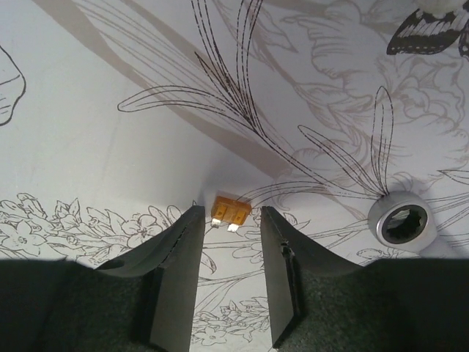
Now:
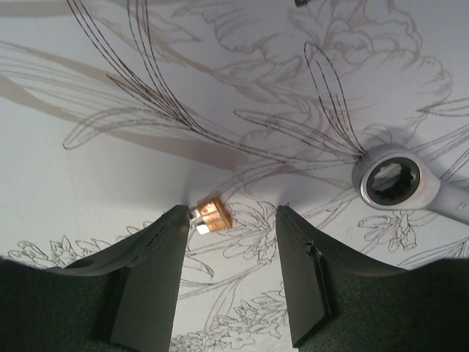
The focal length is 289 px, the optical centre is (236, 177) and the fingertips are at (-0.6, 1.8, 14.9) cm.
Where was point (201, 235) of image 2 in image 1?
[220, 231]
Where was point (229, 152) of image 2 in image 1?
[278, 161]
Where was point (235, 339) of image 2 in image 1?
[209, 336]
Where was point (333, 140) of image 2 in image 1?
[368, 176]
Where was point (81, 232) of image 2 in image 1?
[97, 199]
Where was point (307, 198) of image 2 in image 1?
[326, 220]
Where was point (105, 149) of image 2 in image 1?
[160, 123]
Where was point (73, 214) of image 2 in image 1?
[97, 179]
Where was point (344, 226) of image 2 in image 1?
[346, 251]
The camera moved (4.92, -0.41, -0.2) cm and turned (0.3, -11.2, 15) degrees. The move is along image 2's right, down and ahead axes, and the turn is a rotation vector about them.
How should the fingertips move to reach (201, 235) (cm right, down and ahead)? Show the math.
Same point in image 1: (220, 231)
Lens distortion: small
With the camera's turn undone = (220, 231) rotated by (-0.3, 11.2, -15) degrees = (291, 228)
Parallax in x = 291 − 201 = 90 px
Pixels from centre = 291 − 236 = 55 px
Depth = (focal length × move right − pixels from centre × move ahead) ÷ parallax = (289 × 4.92 − 55 × (-0.2)) ÷ 90 = (1421.88 − (-11)) ÷ 90 = 1432.88 ÷ 90 = 15.9 cm
Right of the camera = (x − centre x) × depth ÷ focal length = (201 − 236) × 15.9 ÷ 289 = -1.9 cm
Down from the camera = (y − centre y) × depth ÷ focal length = (235 − 177) × 15.9 ÷ 289 = 3.2 cm
Offset = (right, down, depth) − fingertips = (-1.9, 3.2, 15.9) − (-0.6, 1.8, 14.9) = (-1.3, 1.4, 1.0) cm
Is that point where the fingertips would close? maybe
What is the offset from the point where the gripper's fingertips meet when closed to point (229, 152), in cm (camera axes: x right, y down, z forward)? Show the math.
Same point in image 1: (278, 161)
Lens distortion: small
With the camera's turn undone = (278, 161) rotated by (-0.3, 11.2, -15) degrees = (332, 143)
Parallax in x = 332 − 229 = 103 px
Pixels from centre = 332 − 236 = 96 px
Depth = (focal length × move right − pixels from centre × move ahead) ÷ parallax = (289 × 4.92 − 96 × (-0.2)) ÷ 103 = (1421.88 − (-19.2)) ÷ 103 = 1441.08 ÷ 103 = 14.0 cm
Right of the camera = (x − centre x) × depth ÷ focal length = (229 − 236) × 14.0 ÷ 289 = -0.3 cm
Down from the camera = (y − centre y) × depth ÷ focal length = (152 − 177) × 14.0 ÷ 289 = -1.2 cm
Offset = (right, down, depth) − fingertips = (-0.3, -1.2, 14.0) − (-0.6, 1.8, 14.9) = (0.3, -3.0, -0.9) cm
Is that point where the fingertips would close? no
